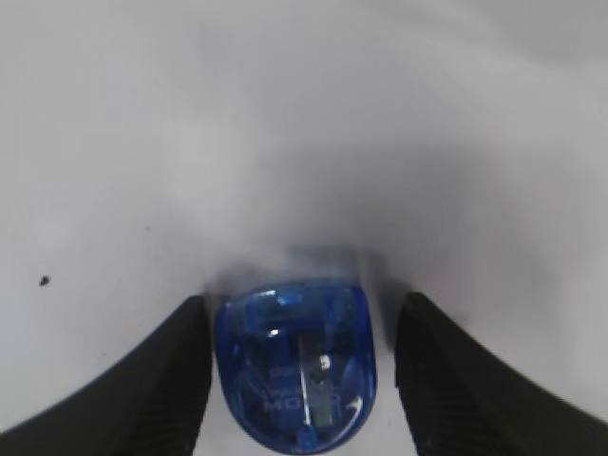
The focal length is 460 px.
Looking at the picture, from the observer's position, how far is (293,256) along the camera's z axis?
117mm

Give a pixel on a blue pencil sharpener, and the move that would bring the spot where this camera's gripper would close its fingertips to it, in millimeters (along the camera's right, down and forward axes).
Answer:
(296, 365), offset (-1, 9, -16)

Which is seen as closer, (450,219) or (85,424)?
(85,424)

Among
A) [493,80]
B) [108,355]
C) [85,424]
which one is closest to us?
[85,424]

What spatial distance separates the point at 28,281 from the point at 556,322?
136 millimetres

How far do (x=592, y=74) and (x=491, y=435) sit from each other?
0.267ft

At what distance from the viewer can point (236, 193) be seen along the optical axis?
11.2cm

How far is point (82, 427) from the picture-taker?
0.066 m

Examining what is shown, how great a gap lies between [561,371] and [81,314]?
0.129 metres

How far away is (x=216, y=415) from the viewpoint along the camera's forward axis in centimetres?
13.2

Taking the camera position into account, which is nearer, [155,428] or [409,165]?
[155,428]

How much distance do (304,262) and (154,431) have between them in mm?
53

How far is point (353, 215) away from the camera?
0.114m

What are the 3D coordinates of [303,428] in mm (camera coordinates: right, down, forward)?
(-1, 51, 109)

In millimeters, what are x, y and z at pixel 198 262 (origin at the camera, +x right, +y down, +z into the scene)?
(-27, 13, 118)

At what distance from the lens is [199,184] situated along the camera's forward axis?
112 millimetres

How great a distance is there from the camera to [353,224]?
0.114m

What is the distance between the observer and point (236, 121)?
0.107m
